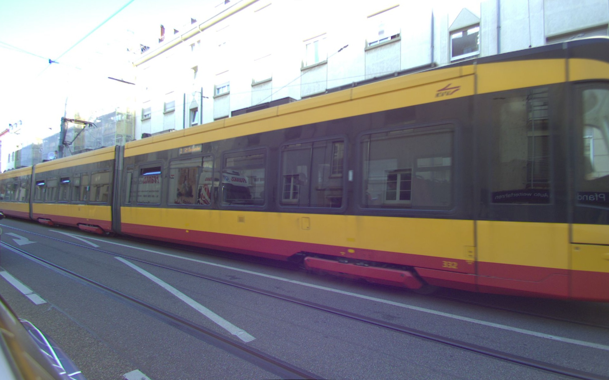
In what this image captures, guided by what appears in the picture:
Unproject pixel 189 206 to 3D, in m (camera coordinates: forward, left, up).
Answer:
(7.89, 2.76, -0.43)

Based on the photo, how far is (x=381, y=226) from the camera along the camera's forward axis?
15.5 feet

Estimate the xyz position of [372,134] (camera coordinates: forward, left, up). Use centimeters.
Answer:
(492, -114, 83)

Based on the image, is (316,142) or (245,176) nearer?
(316,142)

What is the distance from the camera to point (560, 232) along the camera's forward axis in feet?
11.4

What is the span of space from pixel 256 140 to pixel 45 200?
14659 mm

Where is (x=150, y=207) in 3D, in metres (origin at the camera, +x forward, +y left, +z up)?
(9.08, 4.27, -0.52)

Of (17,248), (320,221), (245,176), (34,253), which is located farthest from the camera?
(17,248)

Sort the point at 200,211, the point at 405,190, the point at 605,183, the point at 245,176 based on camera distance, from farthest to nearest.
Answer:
the point at 200,211
the point at 245,176
the point at 405,190
the point at 605,183

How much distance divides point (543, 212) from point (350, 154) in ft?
15.1

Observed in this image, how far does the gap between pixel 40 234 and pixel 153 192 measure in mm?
7437

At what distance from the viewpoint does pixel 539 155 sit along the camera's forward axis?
3587 millimetres

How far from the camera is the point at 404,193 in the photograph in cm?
459

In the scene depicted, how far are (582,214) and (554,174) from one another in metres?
0.49

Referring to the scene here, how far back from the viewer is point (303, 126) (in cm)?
578

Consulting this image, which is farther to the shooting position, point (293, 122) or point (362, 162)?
point (362, 162)

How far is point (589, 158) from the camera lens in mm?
3517

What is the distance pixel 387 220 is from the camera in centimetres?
468

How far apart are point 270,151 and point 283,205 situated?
1106 mm

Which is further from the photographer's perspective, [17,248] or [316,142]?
[17,248]

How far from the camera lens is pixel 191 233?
781 cm

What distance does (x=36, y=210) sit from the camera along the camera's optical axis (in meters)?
16.8

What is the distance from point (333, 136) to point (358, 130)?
49cm
